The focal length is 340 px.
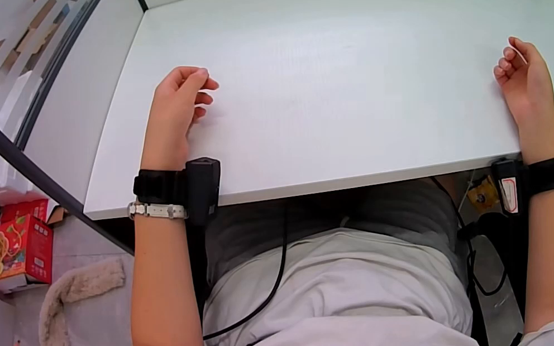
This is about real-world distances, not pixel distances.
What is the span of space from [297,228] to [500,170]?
293mm

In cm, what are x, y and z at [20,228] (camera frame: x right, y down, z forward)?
(-110.2, 23.8, 116.1)

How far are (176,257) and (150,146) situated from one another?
0.124 metres

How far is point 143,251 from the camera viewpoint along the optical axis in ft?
1.112

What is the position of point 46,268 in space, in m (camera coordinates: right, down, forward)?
(-0.996, 0.413, 1.200)

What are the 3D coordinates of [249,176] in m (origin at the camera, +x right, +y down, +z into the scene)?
(-0.066, 0.008, 0.809)

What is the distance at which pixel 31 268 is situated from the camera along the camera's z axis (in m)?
1.100

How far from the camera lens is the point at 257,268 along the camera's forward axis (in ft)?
1.468

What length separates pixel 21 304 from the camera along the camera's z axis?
1199 mm

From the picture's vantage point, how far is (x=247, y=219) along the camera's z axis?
0.541m

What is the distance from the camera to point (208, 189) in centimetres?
35.3

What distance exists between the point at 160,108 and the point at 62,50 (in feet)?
0.655

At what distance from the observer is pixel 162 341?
1.044 feet

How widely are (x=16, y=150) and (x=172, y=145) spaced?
0.185m

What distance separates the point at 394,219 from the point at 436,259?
0.298 ft

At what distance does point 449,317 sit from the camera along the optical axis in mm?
357

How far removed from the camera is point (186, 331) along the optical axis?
1.096 ft
